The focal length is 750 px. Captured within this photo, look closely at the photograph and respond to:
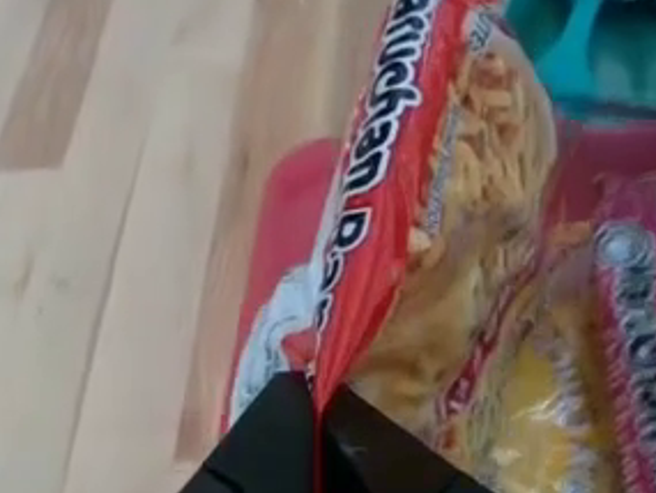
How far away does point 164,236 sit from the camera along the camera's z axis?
32.9cm

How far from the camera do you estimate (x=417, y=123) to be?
11.6 cm

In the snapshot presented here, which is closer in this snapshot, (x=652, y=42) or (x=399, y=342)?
(x=399, y=342)

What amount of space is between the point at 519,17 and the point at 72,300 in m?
0.221

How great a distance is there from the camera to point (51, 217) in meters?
0.349

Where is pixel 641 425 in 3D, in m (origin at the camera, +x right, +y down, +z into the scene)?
(0.072, 0.042, 0.182)

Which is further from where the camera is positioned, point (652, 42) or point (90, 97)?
point (90, 97)

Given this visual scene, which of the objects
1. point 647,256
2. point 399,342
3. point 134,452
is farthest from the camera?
point 134,452

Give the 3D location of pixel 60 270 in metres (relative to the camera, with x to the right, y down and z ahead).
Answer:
(-0.122, 0.011, 0.330)

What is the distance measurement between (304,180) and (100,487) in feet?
0.454

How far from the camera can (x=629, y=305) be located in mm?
201

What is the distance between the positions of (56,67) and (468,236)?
13.59 inches

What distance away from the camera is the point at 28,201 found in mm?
358

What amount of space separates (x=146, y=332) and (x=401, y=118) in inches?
8.49

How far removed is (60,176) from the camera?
14.25 inches

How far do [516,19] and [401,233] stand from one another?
23.1cm

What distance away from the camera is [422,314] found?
0.390 feet

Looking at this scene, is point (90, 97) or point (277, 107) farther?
point (90, 97)

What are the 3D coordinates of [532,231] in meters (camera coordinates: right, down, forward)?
(0.038, -0.003, 0.145)

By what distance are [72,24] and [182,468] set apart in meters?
0.280

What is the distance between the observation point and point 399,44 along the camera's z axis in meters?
0.122

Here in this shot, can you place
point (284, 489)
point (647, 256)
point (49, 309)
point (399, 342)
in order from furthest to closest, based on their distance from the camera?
point (49, 309)
point (647, 256)
point (399, 342)
point (284, 489)

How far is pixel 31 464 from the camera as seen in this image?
28.1cm
